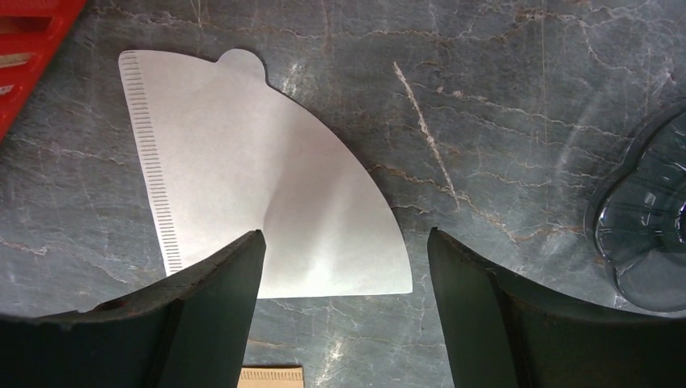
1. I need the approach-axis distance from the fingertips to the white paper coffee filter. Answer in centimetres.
2.3 centimetres.
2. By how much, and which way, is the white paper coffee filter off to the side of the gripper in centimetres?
Left: 3.6 centimetres.
